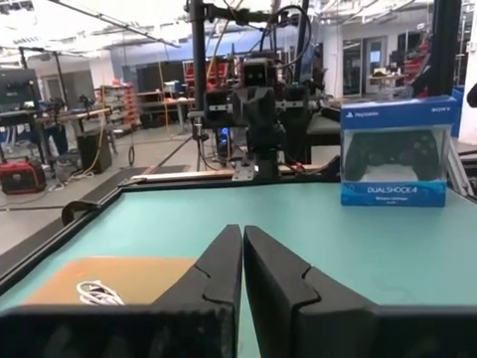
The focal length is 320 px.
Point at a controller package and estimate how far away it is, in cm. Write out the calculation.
Location: (395, 130)
Opposite edges: (399, 100), (399, 205)
Size in the image = 205 − 100 = 105 px
Physical size ≈ 20.5 cm
Distance from the camera = focal length × physical size ÷ size in the image = 320 × 20.5 ÷ 105 = 62.5 cm
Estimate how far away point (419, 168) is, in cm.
60.6
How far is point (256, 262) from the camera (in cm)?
8.4
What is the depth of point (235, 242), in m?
0.092
